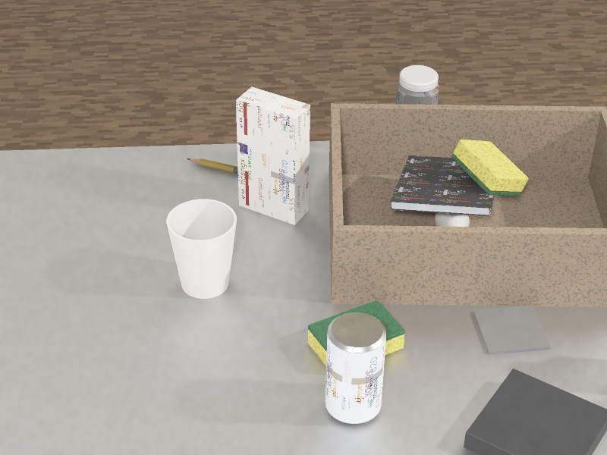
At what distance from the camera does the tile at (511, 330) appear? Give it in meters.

1.50 meters.

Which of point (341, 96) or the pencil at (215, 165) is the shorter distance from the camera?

The pencil at (215, 165).

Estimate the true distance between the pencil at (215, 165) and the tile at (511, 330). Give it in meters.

0.53 meters.

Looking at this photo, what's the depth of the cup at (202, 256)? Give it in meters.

1.49 meters.

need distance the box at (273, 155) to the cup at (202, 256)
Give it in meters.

0.21 meters.

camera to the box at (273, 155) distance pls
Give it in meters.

1.62 meters.

